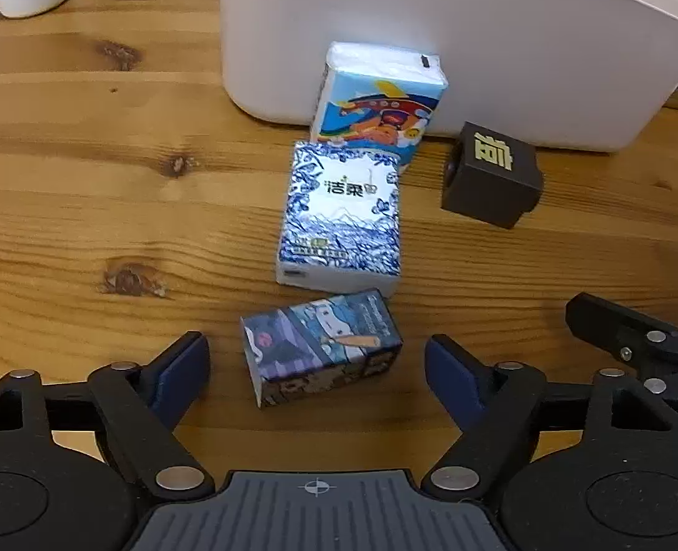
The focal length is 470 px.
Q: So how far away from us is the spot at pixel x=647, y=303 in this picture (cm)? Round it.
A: about 22 cm
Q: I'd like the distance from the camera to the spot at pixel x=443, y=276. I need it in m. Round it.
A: about 0.20 m
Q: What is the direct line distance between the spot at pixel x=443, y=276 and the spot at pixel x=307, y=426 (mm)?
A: about 89 mm
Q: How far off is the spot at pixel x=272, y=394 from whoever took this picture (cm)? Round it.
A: about 15 cm
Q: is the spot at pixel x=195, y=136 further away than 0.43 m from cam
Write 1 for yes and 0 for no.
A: 0
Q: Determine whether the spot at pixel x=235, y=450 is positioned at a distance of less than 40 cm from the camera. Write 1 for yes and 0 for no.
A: 1
